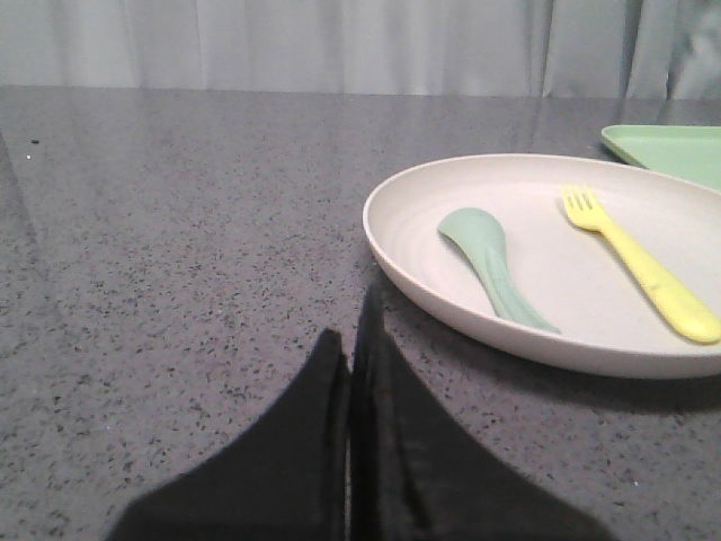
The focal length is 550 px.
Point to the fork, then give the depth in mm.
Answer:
[635, 254], 305 mm

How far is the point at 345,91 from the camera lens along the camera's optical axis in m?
0.730

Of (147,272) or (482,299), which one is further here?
(147,272)

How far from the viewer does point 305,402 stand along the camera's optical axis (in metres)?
0.088

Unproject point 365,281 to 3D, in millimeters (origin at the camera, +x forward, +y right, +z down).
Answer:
(296, 2, 19)

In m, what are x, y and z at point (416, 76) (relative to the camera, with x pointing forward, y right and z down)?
(0.719, 0.071, -0.220)

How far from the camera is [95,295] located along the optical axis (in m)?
0.279

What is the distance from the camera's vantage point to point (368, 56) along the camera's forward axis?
710 millimetres

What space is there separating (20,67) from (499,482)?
0.831 meters

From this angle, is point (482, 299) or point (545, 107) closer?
point (482, 299)

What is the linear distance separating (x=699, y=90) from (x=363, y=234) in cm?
60.6

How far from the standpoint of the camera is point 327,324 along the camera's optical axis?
26.0cm

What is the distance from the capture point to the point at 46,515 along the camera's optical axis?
16.8 cm

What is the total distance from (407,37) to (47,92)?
456 millimetres

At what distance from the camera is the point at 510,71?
0.715 m

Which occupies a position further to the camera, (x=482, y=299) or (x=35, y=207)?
(x=35, y=207)

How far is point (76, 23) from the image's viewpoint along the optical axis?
2.269 ft

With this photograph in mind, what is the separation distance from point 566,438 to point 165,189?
1.066 ft
